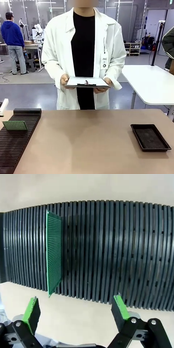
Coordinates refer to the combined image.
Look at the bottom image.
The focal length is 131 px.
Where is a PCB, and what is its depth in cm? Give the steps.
Pixel: (54, 257)
Endpoints: (53, 292), (53, 213)
Apparent size = 292 - 213 = 79 px
Actual size ~ 12.3 cm
Distance = focal length * actual size / apparent size = 131 * 12.3 / 79 = 20.4 cm
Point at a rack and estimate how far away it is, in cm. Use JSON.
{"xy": [113, 254], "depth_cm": 21.0}
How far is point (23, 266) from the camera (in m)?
0.283
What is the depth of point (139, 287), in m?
0.200
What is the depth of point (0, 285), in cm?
36.4
